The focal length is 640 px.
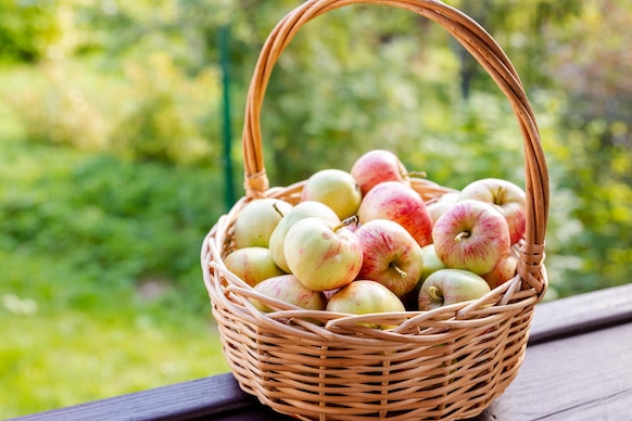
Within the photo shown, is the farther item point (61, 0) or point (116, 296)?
point (61, 0)

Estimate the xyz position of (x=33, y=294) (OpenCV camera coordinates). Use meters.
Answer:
(-1.09, 0.32, 2.45)

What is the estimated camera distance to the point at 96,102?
3.89 m

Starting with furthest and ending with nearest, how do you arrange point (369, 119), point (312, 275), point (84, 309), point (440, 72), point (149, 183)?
point (440, 72), point (149, 183), point (369, 119), point (84, 309), point (312, 275)

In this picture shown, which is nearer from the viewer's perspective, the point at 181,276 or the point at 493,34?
the point at 181,276

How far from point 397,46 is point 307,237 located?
2548 millimetres

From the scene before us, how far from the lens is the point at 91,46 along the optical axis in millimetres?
4745

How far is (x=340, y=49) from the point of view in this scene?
280 centimetres

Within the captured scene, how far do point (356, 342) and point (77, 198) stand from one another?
2.83 m

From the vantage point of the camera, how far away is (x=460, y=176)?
7.85ft

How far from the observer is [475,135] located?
8.76 feet

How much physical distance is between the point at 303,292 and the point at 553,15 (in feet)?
11.7

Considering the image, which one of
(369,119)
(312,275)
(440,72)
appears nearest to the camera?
(312,275)

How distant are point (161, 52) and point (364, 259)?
2.44 meters

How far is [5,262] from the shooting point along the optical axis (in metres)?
2.69

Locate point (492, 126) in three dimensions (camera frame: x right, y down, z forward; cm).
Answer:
(72, -34, 261)

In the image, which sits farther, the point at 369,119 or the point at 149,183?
the point at 149,183

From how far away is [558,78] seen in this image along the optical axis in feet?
10.4

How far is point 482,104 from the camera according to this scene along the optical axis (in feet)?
9.19

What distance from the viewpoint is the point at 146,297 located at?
8.24 feet

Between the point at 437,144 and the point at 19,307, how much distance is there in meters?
1.72

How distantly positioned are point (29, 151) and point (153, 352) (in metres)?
2.18

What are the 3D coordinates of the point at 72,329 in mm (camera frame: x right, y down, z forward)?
(-841, 410, 2193)
